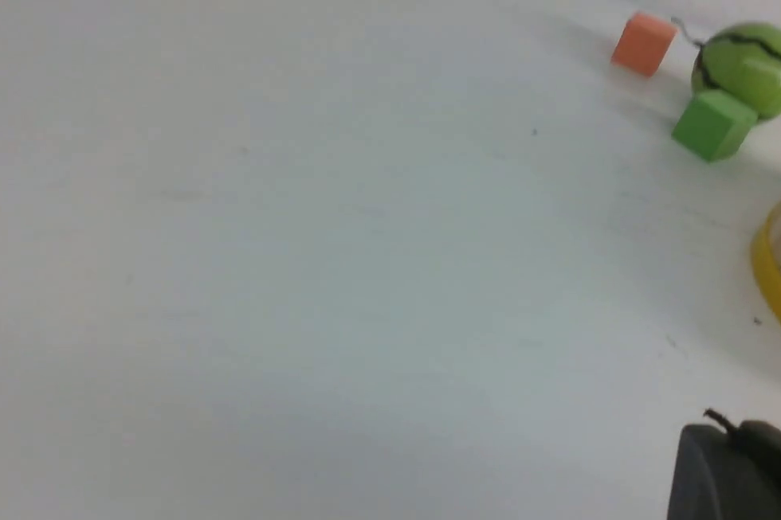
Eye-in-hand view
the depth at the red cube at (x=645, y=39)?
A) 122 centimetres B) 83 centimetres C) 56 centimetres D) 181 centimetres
C)
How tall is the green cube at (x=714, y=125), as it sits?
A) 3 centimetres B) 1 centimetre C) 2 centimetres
A)
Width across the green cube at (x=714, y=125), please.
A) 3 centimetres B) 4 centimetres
B)
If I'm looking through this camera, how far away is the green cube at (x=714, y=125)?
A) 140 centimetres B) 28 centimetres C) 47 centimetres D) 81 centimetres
C)
